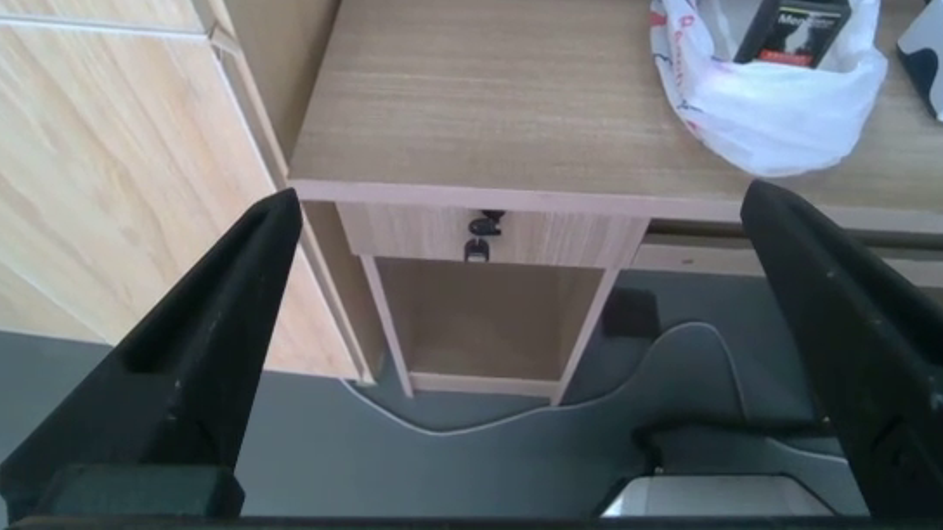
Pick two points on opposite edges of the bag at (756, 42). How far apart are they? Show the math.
Actual size ≈ 20.6 cm
Edge pixels: (653, 51), (874, 33)
Size in pixels = √((874 − 653)² + (51 − 33)²) = 222 px
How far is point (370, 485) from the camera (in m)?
0.996
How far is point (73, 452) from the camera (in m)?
0.070
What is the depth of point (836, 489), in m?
0.992
